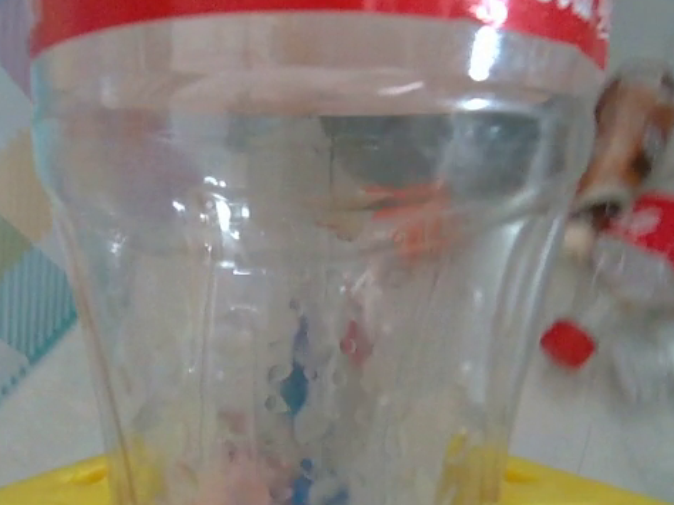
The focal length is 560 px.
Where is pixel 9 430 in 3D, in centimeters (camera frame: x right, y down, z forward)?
(-30.1, 16.3, 48.5)

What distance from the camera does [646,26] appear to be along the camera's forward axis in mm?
576

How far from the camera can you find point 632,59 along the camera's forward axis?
1.818 ft

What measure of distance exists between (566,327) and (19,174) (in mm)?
460

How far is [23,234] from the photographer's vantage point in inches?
19.64

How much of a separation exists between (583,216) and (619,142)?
0.06m

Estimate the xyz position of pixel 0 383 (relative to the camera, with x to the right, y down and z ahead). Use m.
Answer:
(-0.336, 0.131, 0.529)

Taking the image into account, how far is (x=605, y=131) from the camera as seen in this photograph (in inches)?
17.23

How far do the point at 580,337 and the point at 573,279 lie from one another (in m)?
0.08

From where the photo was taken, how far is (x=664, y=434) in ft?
1.16

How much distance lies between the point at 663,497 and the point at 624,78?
0.30 m

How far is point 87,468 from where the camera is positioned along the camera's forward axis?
0.08m

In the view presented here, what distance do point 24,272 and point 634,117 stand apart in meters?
0.54

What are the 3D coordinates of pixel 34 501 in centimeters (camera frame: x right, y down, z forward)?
(-3.9, 3.2, 6.7)

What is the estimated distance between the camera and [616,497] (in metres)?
0.07

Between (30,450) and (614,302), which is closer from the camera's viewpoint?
(614,302)

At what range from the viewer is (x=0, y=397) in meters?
0.53

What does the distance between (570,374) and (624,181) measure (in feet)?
0.49

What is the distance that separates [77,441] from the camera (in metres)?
0.46
